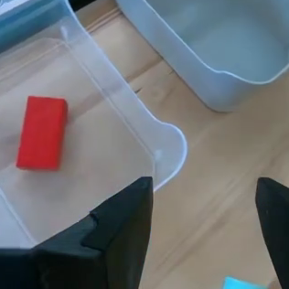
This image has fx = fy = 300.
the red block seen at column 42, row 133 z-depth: 245 millimetres
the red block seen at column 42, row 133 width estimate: 34 millimetres
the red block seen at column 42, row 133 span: 62 millimetres
